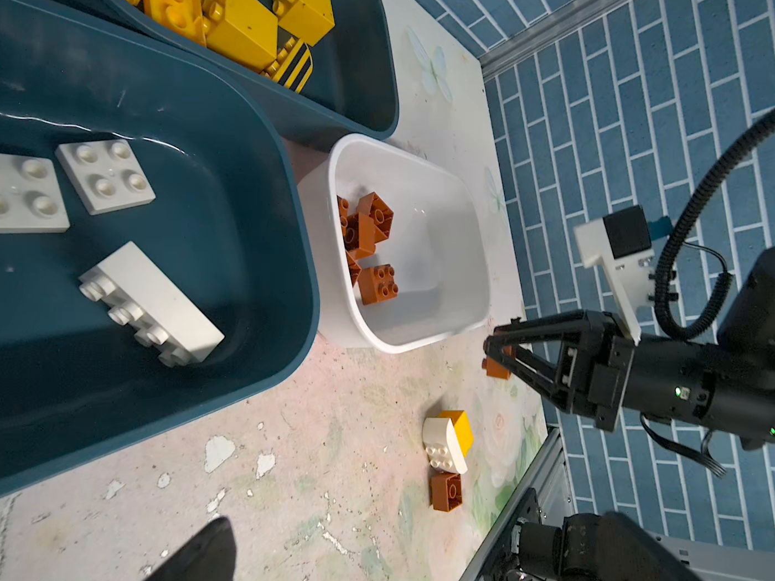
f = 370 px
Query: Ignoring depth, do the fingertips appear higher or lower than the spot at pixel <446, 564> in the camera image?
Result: Higher
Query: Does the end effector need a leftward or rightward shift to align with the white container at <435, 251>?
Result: Right
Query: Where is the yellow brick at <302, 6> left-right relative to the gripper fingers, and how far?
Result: Left 0.089 meters
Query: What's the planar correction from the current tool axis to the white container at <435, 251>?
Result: Right 0.029 meters and down 0.058 meters
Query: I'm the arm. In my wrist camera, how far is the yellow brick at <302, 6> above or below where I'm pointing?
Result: Up 0.162 meters
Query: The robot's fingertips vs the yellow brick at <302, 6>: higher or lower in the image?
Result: Lower
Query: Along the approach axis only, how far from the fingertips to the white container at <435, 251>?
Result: 0.389 meters
